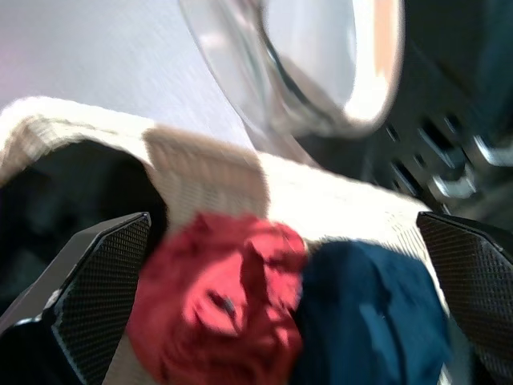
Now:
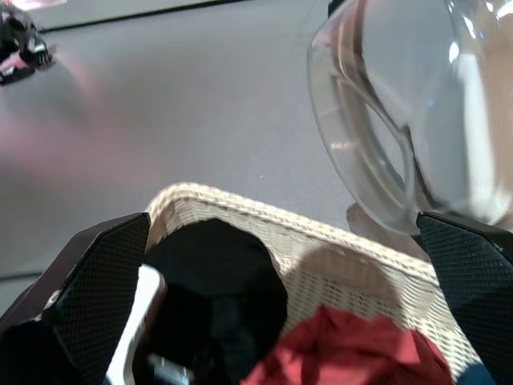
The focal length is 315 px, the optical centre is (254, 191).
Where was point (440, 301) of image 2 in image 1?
[300, 192]
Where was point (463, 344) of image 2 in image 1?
[320, 223]
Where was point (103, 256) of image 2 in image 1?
on the gripper
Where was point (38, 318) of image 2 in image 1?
on the gripper
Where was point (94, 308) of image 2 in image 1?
on the gripper
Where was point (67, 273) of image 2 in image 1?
on the gripper
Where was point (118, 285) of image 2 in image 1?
on the gripper
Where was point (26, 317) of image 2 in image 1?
on the gripper
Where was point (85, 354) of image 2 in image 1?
on the gripper
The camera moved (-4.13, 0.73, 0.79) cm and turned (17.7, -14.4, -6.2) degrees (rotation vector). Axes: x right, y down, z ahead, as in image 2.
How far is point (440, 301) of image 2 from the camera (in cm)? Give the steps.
Same point in image 1: (300, 192)
Lens distortion: small
With the camera's turn undone = (300, 192) rotated by (-17.7, 14.4, 6.2) degrees = (385, 307)
Shift in x = 385 - 440 = -55 px
Pixels from centre = 385 - 254 = 131 px
Depth = (focal length × move right - pixels from centre × move ahead) / shift = (315 × (-4.13) - 131 × 0.79) / (-55) = (-1300.95 - 103.49) / (-55) = -1404.44 / (-55) = 25.5 cm
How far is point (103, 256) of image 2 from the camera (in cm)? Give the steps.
Same point in image 1: it moves with the camera, so can't triangulate
Depth by eye ≈ 7.7 cm
